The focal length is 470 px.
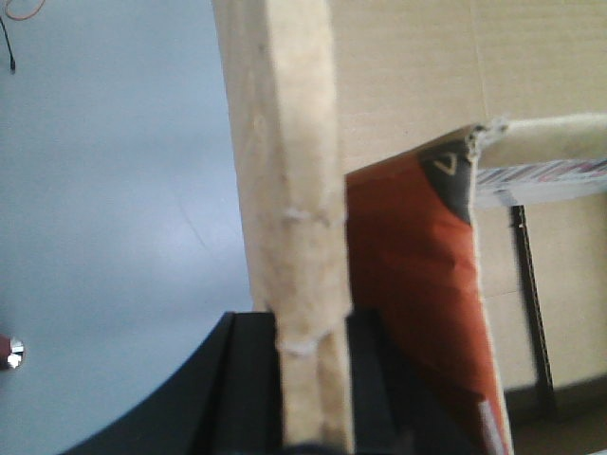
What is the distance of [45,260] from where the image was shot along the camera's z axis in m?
1.050

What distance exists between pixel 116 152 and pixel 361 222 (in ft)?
3.356

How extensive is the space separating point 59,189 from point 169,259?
0.298 meters

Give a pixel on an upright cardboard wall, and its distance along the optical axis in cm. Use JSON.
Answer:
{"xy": [289, 171], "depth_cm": 7.8}

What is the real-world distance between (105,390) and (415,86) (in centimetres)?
100.0

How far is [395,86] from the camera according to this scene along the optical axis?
278 mm

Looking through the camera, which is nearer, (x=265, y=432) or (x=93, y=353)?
(x=265, y=432)

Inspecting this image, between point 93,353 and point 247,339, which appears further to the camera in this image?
point 93,353

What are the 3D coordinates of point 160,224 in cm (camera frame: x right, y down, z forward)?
(-29.9, 3.9, 106.1)

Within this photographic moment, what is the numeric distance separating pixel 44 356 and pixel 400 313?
1.096 meters

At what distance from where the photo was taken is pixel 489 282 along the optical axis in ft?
0.897

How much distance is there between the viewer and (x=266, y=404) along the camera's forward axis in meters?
0.084

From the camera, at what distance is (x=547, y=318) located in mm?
286

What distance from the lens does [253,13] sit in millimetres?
85

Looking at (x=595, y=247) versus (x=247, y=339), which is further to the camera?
(x=595, y=247)

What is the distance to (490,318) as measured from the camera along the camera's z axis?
0.275 metres

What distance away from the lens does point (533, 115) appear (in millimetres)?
289

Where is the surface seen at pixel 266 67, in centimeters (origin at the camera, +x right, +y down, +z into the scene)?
(-0.5, -2.4, 8.2)
